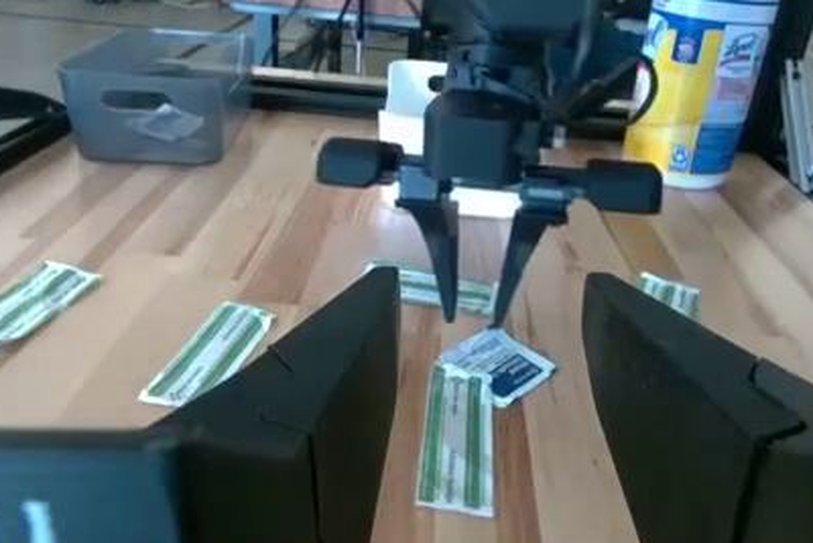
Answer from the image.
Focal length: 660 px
Q1. Is the strip located at (208, 360) less than 200 millimeters from where the fingers end? Return a boolean.
A1. False

